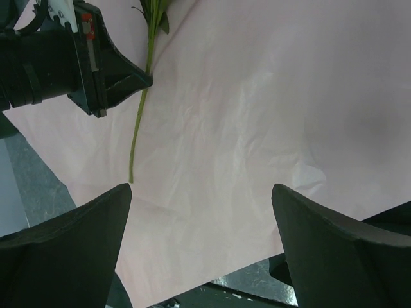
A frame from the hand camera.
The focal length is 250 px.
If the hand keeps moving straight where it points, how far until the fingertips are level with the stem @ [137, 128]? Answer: 0.183 meters
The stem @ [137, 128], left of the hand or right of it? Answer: Left
